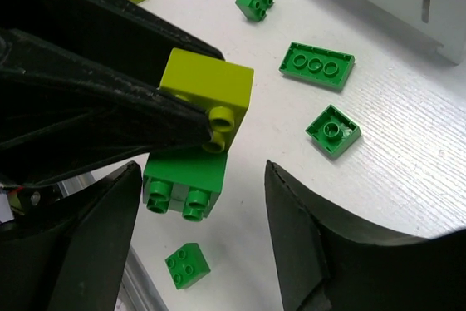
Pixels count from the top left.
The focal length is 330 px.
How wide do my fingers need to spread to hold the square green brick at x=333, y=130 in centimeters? approx. 3.5 centimeters
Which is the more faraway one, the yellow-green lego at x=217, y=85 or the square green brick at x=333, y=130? the square green brick
